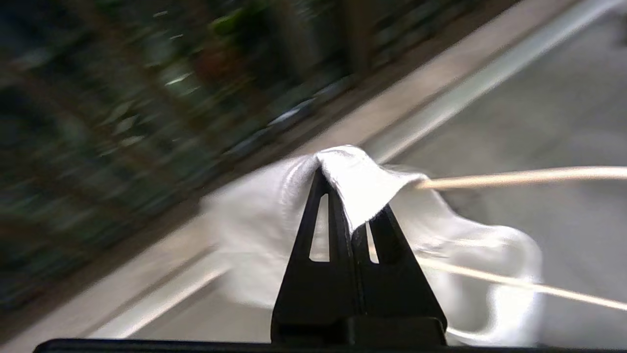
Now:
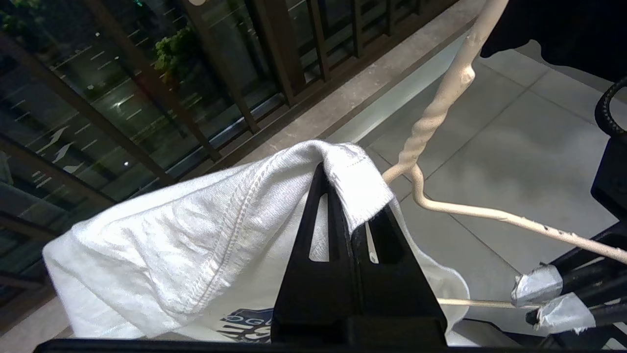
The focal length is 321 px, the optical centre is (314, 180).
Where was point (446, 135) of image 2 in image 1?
[529, 131]
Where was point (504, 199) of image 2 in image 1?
[599, 210]
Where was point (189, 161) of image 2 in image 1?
[251, 144]
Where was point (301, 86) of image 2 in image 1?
[372, 69]
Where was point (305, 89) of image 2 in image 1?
[377, 73]
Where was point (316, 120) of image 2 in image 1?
[386, 108]
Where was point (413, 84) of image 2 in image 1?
[495, 71]
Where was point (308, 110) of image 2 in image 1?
[377, 96]
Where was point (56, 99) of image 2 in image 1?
[125, 74]
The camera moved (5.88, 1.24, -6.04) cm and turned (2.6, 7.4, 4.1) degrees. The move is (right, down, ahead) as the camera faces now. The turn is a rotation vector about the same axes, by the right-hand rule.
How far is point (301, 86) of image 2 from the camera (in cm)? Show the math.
In image 1: (372, 69)
Lens distortion: small
With the camera's turn undone = (372, 69) rotated by (-2.6, -7.4, -4.1) degrees = (322, 84)
Shift in x = 322 - 301 = 21 px
Pixels from centre = 322 - 314 = 8 px
Depth = (focal length * move right - pixels from centre * move ahead) / shift = (321 * 5.88 - 8 * (-6.04)) / 21 = (1887.48 - (-48.32)) / 21 = 1935.8 / 21 = 92.2 cm
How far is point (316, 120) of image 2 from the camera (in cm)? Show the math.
In image 1: (386, 108)
Lens distortion: small
With the camera's turn undone = (386, 108) rotated by (-2.6, -7.4, -4.1) degrees = (338, 121)
Shift in x = 338 - 316 = 22 px
Pixels from centre = 338 - 314 = 24 px
Depth = (focal length * move right - pixels from centre * move ahead) / shift = (321 * 5.88 - 24 * (-6.04)) / 22 = (1887.48 - (-144.96)) / 22 = 2032.44 / 22 = 92.4 cm
